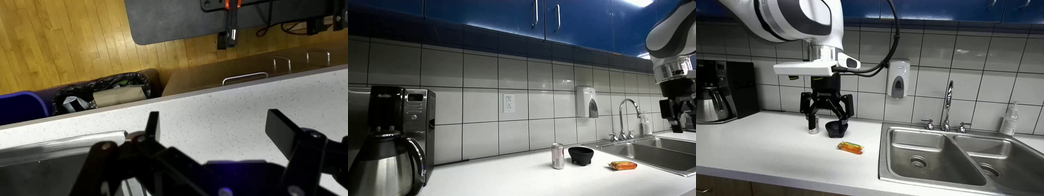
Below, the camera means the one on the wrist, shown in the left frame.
| nearer item, the surface at (x=268, y=107) vs the surface at (x=122, y=14) | the surface at (x=268, y=107) |
| the steel sink located at (x=63, y=142) depth value | 384 mm |
| shallower of the surface at (x=119, y=147) and the surface at (x=191, y=15) | the surface at (x=119, y=147) |
| the surface at (x=325, y=185) range from camera | 396 mm |
| distance from the surface at (x=325, y=185) to the surface at (x=207, y=50) | 973 mm |
| z offset the surface at (x=207, y=50) from the surface at (x=83, y=158) | 846 mm |
| the surface at (x=83, y=158) distance from the steel sink located at (x=63, y=142) | 49 mm |
| est. distance the surface at (x=268, y=107) to the surface at (x=191, y=15) | 227 mm |
